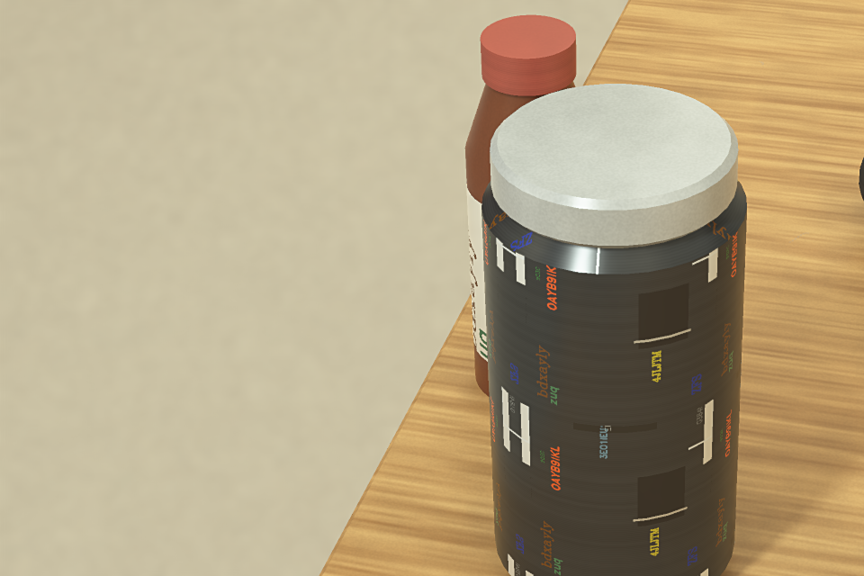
Prompt: distance camera the surface at (381, 4)
Response: 108.4 inches

Prompt: Tell me which of the surface at (21, 405) and the jar seen at (614, 333) sits nearer to the lens.
Response: the jar seen at (614, 333)

Prompt: If I'm looking through this camera, how far away is the surface at (770, 3)?
Response: 38.7 inches

Prompt: Of the surface at (714, 162) and the surface at (481, 177), which is a longer way from the camera?
Response: the surface at (481, 177)

Prompt: Farther one, the surface at (59, 228) or the surface at (662, 463)?
Response: the surface at (59, 228)

